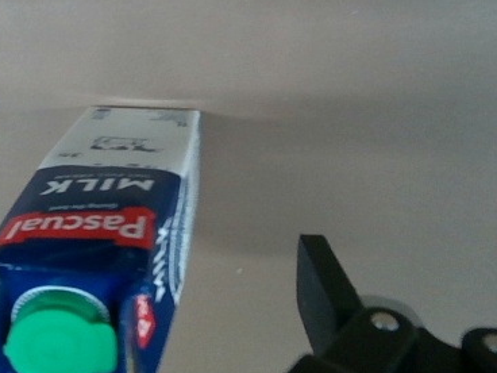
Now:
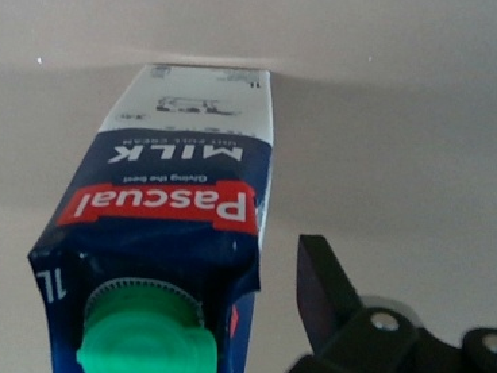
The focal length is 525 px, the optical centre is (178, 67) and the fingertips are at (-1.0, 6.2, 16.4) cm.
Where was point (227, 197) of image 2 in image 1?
[129, 220]
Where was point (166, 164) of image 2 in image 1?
[87, 194]
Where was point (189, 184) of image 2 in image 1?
[102, 210]
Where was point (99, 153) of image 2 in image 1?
[35, 187]
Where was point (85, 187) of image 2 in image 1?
[19, 215]
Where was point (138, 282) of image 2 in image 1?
[55, 289]
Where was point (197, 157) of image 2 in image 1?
[113, 188]
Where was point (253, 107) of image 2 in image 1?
[175, 144]
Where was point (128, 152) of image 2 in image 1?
[58, 185]
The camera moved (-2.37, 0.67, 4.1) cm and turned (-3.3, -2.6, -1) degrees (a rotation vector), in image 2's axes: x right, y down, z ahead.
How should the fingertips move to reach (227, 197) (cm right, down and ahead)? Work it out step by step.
In image 1: (129, 220)
Lens distortion: small
With the camera's turn undone = (129, 220) rotated by (3.3, 2.6, 1) degrees = (151, 187)
Parallax in x = 151 - 227 = -76 px
Pixels from centre = 151 - 178 = -27 px
Depth = (focal length * move right - pixels from centre * move ahead) / parallax = (525 * (-2.37) - (-27) * 4.1) / (-76) = (-1244.25 - (-110.7)) / (-76) = -1133.55 / (-76) = 14.9 cm
Right of the camera = (x - centre x) * depth / focal length = (227 - 178) * 14.9 / 525 = 1.4 cm
Down from the camera = (y - centre y) * depth / focal length = (197 - 67) * 14.9 / 525 = 3.7 cm
From the fingertips = (right, down, depth) - fingertips = (1.4, 3.7, 14.9) - (-1.0, 6.2, 16.4) = (2.4, -2.5, -1.5) cm
If I closed now, would that point be between the fingertips? no
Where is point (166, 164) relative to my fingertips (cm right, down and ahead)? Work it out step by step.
In image 1: (87, 194)
Lens distortion: small
With the camera's turn undone = (87, 194) rotated by (3.3, 2.6, 1) degrees = (110, 160)
Parallax in x = 110 - 166 = -56 px
Pixels from centre = 110 - 178 = -68 px
Depth = (focal length * move right - pixels from centre * move ahead) / parallax = (525 * (-2.37) - (-68) * 4.1) / (-56) = (-1244.25 - (-278.8)) / (-56) = -965.45 / (-56) = 17.2 cm
Right of the camera = (x - centre x) * depth / focal length = (166 - 178) * 17.2 / 525 = -0.4 cm
Down from the camera = (y - centre y) * depth / focal length = (164 - 67) * 17.2 / 525 = 3.2 cm
From the fingertips = (right, down, depth) - fingertips = (-0.4, 3.2, 17.2) - (-1.0, 6.2, 16.4) = (0.6, -3.0, 0.8) cm
If I closed now, would that point be between the fingertips? no
